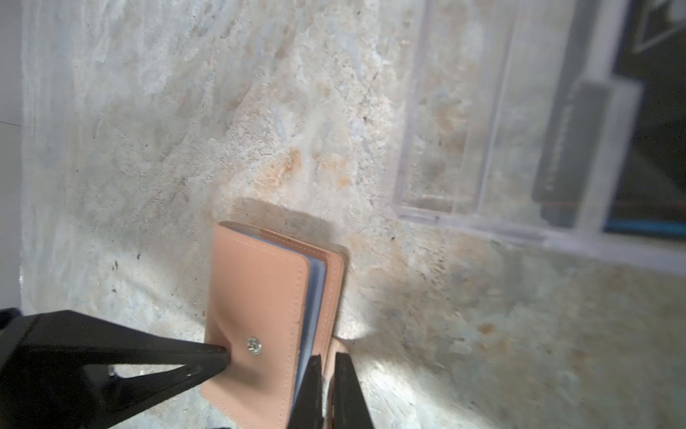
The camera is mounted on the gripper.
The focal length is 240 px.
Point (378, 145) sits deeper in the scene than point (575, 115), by 30 mm.
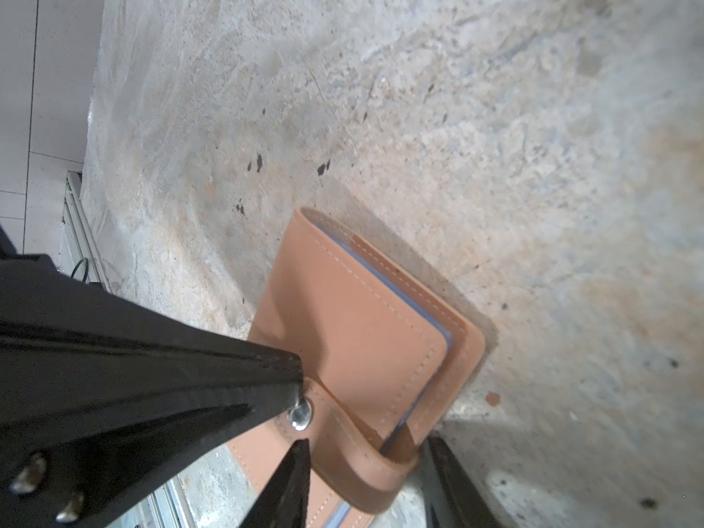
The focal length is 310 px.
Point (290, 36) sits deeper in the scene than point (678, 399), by 88 mm.
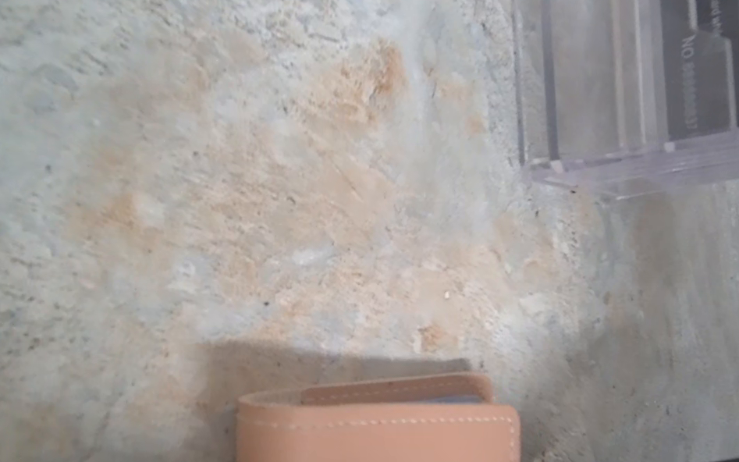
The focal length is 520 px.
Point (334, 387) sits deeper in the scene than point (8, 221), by 36 mm.
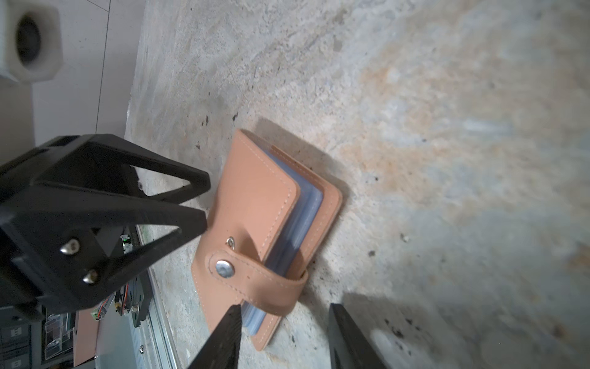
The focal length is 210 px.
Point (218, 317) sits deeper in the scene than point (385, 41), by 34 mm.
